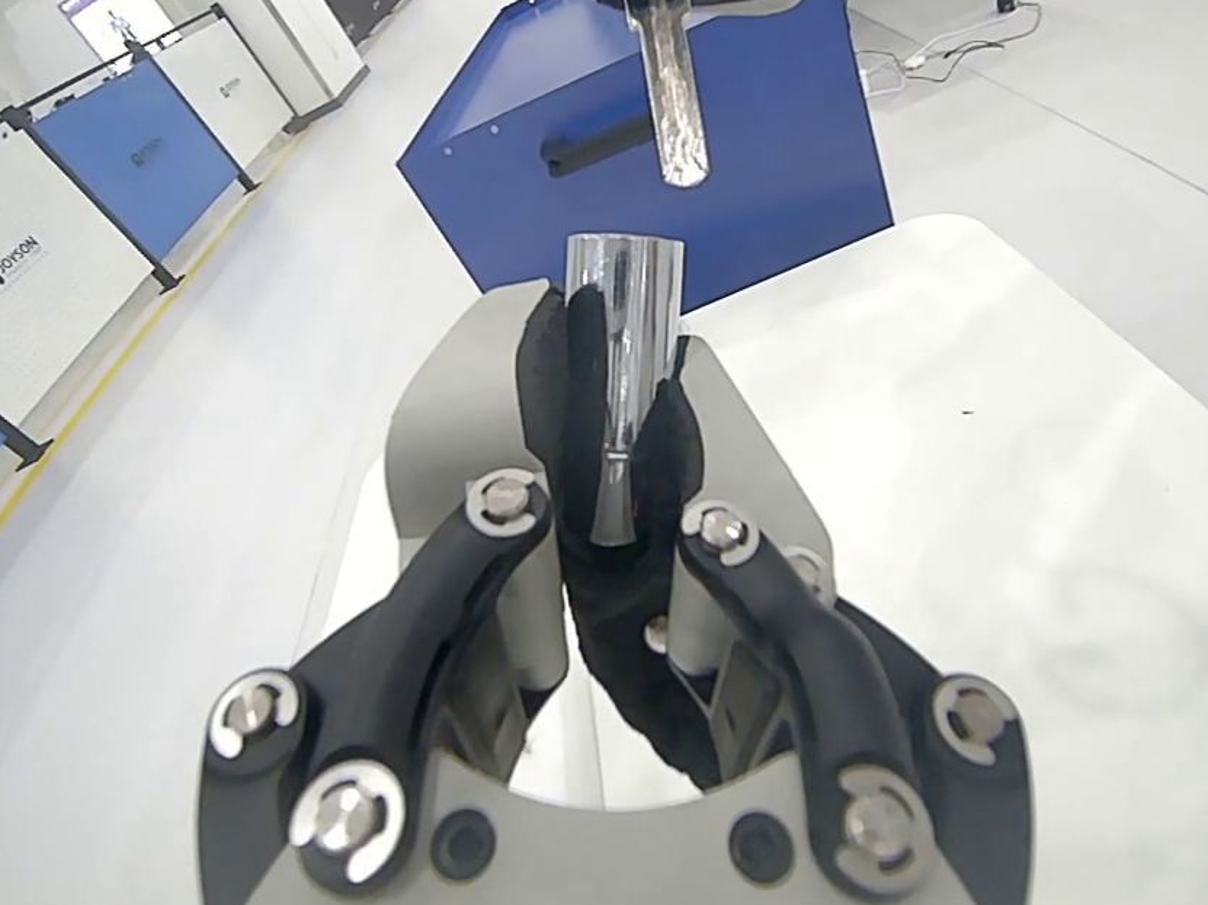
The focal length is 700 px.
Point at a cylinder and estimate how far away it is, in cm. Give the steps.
Pixel: (638, 272)
Endpoints: (607, 545), (626, 235)
Apparent size = √((626 - 607)² + (545 - 235)²) = 311 px
Actual size ≈ 5.1 cm
Distance from the camera = focal length × actual size / apparent size = 700 × 5.1 / 311 = 11.5 cm
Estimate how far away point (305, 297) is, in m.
2.903
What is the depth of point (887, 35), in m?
2.487
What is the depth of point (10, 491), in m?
2.755
